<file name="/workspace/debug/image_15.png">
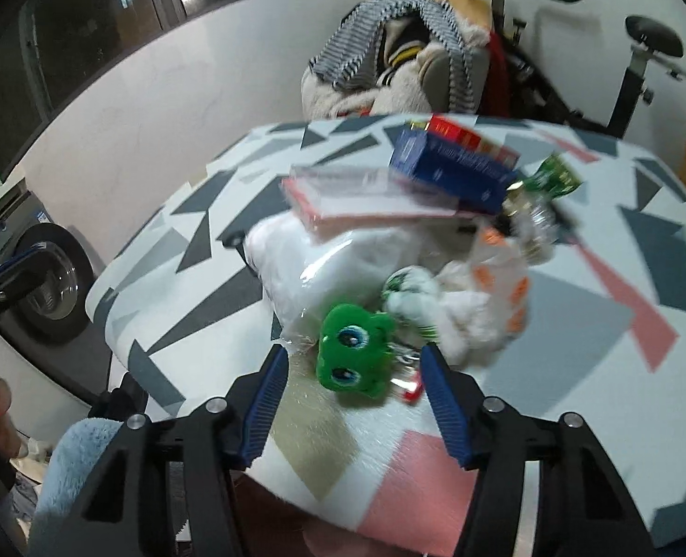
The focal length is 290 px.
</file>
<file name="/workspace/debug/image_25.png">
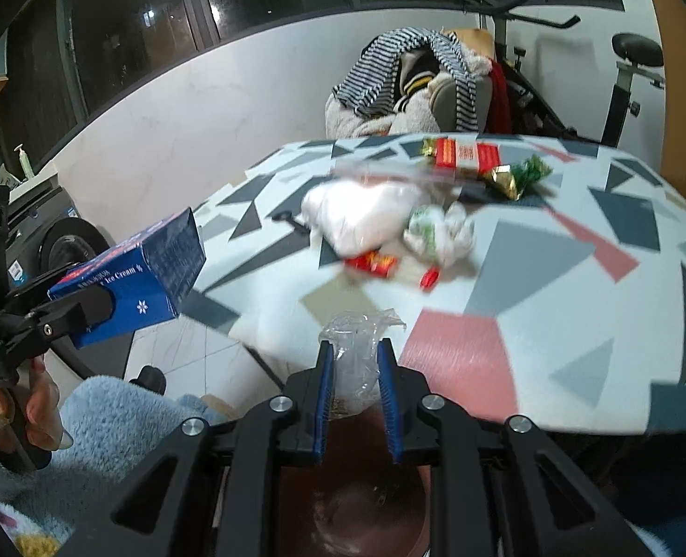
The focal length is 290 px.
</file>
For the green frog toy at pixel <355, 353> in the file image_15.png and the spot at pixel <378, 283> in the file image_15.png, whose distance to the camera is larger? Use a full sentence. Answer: From the camera's viewpoint, the farther of the green frog toy at pixel <355, 353> in the file image_15.png and the spot at pixel <378, 283> in the file image_15.png is the spot at pixel <378, 283> in the file image_15.png.
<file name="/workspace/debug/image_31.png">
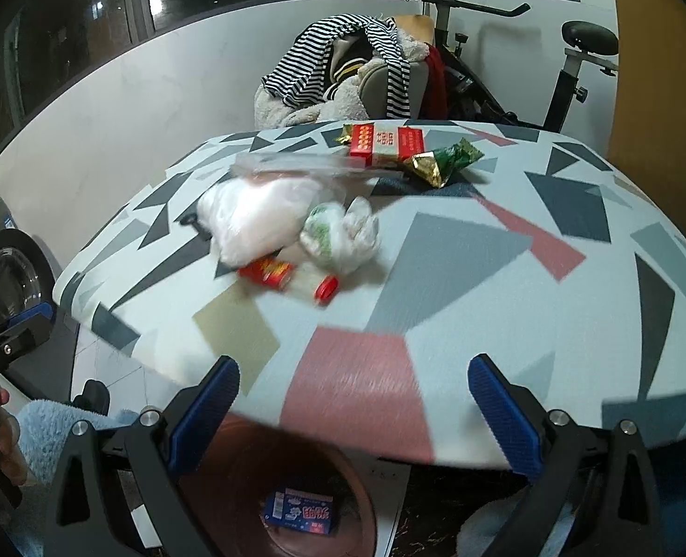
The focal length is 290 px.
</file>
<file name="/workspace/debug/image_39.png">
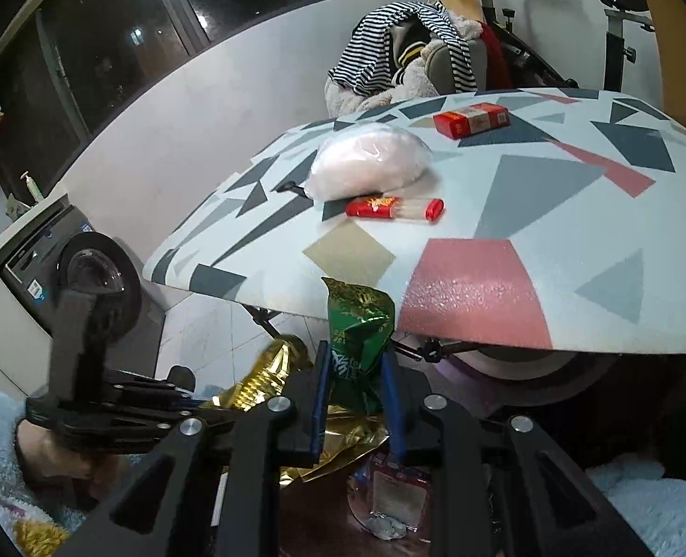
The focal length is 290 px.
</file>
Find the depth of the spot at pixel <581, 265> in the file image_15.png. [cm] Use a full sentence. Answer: Along the camera's viewing axis, the spot at pixel <581, 265> in the file image_15.png is 16.8 cm out.
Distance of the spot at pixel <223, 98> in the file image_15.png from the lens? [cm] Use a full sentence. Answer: From the lens, the spot at pixel <223, 98> in the file image_15.png is about 87.8 cm away.
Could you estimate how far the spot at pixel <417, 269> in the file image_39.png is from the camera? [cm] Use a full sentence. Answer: The distance between the lens and the spot at pixel <417, 269> in the file image_39.png is 17.2 cm.
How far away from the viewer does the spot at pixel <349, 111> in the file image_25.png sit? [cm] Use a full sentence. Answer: The spot at pixel <349, 111> in the file image_25.png has a depth from the camera of 94.7 cm.
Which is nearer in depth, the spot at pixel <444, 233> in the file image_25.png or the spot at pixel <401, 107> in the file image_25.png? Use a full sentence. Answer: Looking at the spot at pixel <444, 233> in the file image_25.png and the spot at pixel <401, 107> in the file image_25.png, what sits nearer the lens is the spot at pixel <444, 233> in the file image_25.png.
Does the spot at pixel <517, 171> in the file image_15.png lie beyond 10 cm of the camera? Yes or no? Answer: Yes.
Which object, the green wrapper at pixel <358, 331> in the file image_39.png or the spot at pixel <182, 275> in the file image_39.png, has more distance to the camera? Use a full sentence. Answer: Ranking the green wrapper at pixel <358, 331> in the file image_39.png and the spot at pixel <182, 275> in the file image_39.png by depth, the farther comes out as the spot at pixel <182, 275> in the file image_39.png.
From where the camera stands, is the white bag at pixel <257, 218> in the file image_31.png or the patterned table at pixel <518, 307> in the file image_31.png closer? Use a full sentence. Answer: Comparing the white bag at pixel <257, 218> in the file image_31.png and the patterned table at pixel <518, 307> in the file image_31.png, the smaller distance from the camera belongs to the patterned table.
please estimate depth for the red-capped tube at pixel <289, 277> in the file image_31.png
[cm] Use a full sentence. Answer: The estimated depth of the red-capped tube at pixel <289, 277> in the file image_31.png from the camera is 20.8 cm.
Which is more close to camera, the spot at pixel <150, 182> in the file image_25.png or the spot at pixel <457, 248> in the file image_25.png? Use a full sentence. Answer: Between the spot at pixel <457, 248> in the file image_25.png and the spot at pixel <150, 182> in the file image_25.png, the nearer to the camera turns out to be the spot at pixel <457, 248> in the file image_25.png.
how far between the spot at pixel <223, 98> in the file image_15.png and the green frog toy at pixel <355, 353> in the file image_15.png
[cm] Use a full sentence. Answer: The Euclidean distance from the spot at pixel <223, 98> in the file image_15.png to the green frog toy at pixel <355, 353> in the file image_15.png measures 114.1 cm.
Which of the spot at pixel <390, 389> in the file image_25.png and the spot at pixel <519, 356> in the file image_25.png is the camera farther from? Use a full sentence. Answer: Of the two, the spot at pixel <390, 389> in the file image_25.png and the spot at pixel <519, 356> in the file image_25.png, the farther is the spot at pixel <519, 356> in the file image_25.png.
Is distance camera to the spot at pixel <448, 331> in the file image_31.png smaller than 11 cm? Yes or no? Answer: No.
